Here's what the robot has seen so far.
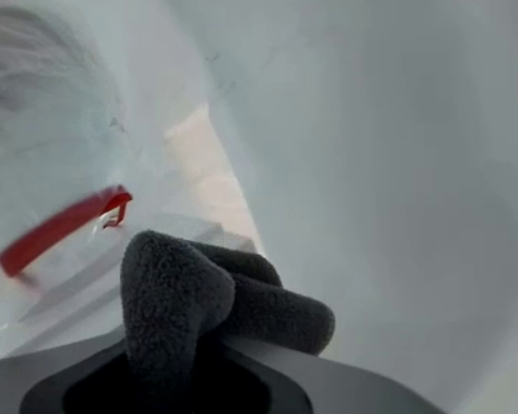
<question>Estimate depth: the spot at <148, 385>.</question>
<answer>Around 56 millimeters.</answer>
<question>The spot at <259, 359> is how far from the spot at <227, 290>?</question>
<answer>It comes to 28 millimeters.</answer>
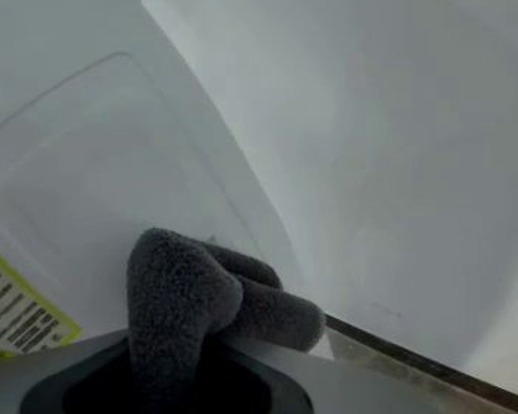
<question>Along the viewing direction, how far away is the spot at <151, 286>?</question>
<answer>It's about 68 millimeters away.</answer>
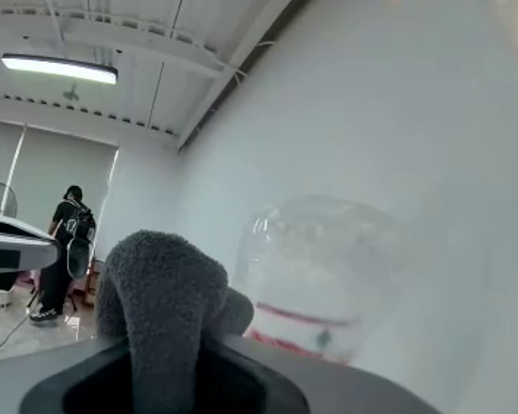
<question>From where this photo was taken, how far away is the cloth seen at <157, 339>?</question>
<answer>Maybe 62 millimeters.</answer>
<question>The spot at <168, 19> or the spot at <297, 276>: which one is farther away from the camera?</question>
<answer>The spot at <168, 19> is the farther one.</answer>
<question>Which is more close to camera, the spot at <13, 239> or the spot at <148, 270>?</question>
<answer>The spot at <148, 270> is closest.</answer>
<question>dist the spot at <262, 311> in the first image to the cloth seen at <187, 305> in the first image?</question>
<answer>roughly 41 millimeters</answer>
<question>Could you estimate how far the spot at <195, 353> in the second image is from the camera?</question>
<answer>I'd estimate 65 millimeters.</answer>
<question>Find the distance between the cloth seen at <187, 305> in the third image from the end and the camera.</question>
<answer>Approximately 70 millimeters.</answer>
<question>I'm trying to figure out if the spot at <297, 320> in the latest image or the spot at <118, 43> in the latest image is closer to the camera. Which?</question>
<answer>The spot at <297, 320> in the latest image is the nearer one.</answer>
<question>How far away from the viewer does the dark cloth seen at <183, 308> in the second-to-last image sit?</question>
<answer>It's 67 millimeters away.</answer>
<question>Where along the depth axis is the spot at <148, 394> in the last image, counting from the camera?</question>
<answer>It's roughly 62 millimeters from the lens.</answer>
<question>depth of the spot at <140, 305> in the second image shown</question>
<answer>The camera is 64 millimeters from the spot at <140, 305> in the second image shown.</answer>
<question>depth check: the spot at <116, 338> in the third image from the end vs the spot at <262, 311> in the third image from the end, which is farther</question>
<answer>The spot at <262, 311> in the third image from the end is farther.</answer>
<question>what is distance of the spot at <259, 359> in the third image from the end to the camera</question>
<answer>Looks like 69 millimeters.</answer>
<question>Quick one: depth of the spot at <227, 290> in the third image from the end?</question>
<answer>Close to 83 millimeters.</answer>
